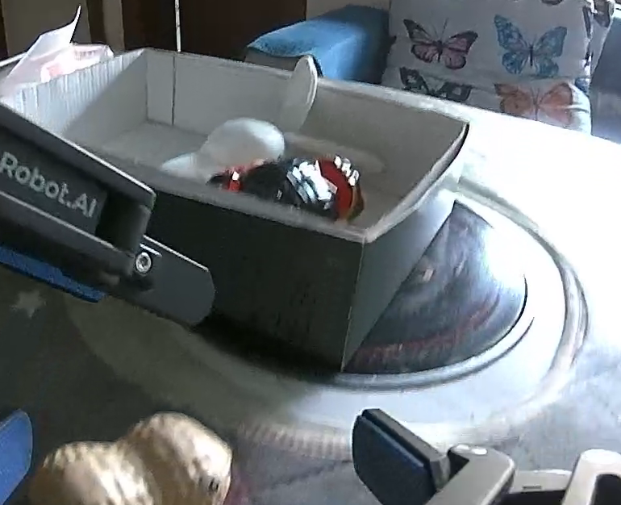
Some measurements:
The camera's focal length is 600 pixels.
measured depth of point (272, 465) = 22 cm.
distance from point (88, 494) to point (602, 183) = 48 cm.
depth reading for point (14, 226) = 10 cm.
camera-to-point (606, 365) distance = 29 cm.
